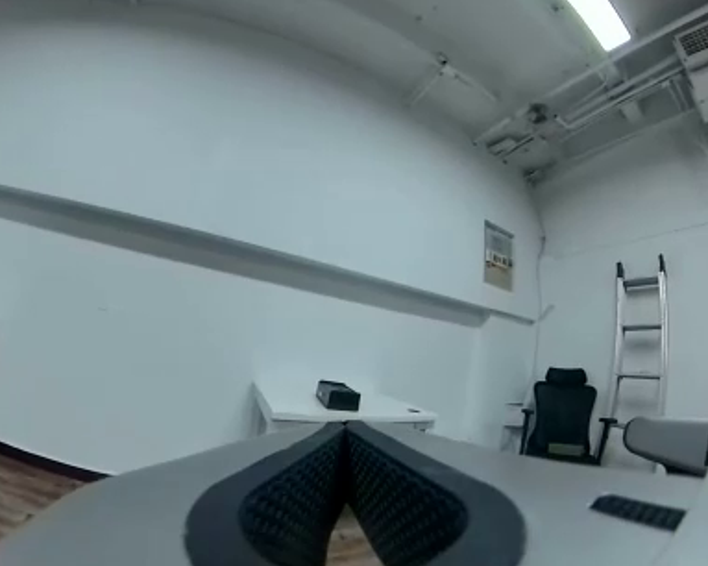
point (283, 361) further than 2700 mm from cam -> Nope.
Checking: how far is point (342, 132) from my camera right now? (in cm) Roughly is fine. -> 185 cm.
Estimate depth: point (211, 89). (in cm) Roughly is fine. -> 148 cm.
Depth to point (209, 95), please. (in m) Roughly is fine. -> 1.47 m.
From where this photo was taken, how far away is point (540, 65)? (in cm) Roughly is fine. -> 174 cm.
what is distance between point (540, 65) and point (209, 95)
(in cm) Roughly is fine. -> 257 cm.
